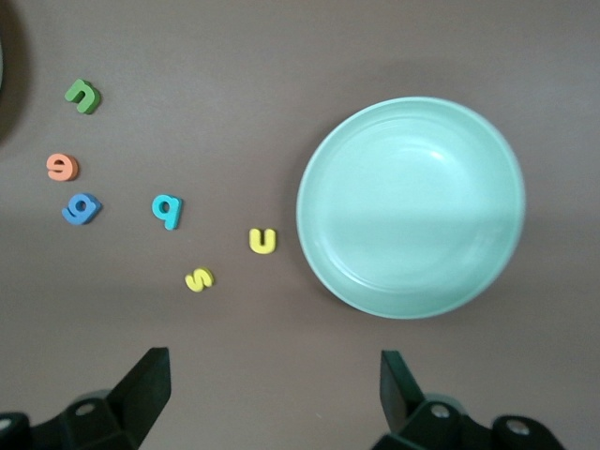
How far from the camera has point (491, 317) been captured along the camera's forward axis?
1.188 feet

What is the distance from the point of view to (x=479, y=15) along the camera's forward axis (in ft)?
1.028

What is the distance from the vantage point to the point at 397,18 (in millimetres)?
316

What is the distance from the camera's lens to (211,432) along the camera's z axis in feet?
1.317

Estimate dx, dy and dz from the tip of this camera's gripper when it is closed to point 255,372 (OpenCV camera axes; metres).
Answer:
(-0.039, 0.096, 0.221)

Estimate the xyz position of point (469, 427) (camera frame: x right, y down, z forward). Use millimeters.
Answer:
(47, 57, 102)

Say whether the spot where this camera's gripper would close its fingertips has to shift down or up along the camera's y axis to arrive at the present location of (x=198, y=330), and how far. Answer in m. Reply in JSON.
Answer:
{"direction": "down", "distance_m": 0.049}

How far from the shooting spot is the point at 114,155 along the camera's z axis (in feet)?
1.141

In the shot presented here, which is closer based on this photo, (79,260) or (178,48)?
(178,48)

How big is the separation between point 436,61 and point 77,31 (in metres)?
0.326

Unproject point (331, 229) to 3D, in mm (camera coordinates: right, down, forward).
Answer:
(28, 3, 345)

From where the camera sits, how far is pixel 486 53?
31.8cm

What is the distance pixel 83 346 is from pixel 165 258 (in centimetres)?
14.0

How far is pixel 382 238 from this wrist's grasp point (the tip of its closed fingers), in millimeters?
209

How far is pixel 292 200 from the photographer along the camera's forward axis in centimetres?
34.9

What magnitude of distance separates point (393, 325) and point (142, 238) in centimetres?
26.8

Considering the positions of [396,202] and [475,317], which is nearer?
[396,202]

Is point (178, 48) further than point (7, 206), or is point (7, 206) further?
point (7, 206)

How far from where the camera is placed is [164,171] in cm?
34.9

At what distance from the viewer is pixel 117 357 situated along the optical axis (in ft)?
1.276

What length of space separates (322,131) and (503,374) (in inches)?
12.19

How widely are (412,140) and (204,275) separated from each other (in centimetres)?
23.6

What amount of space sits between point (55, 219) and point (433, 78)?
0.389m

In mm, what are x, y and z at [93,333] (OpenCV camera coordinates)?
(-224, 114, 385)

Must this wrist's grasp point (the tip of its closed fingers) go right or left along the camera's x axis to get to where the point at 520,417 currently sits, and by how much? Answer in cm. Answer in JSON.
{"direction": "right", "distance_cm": 7.1}
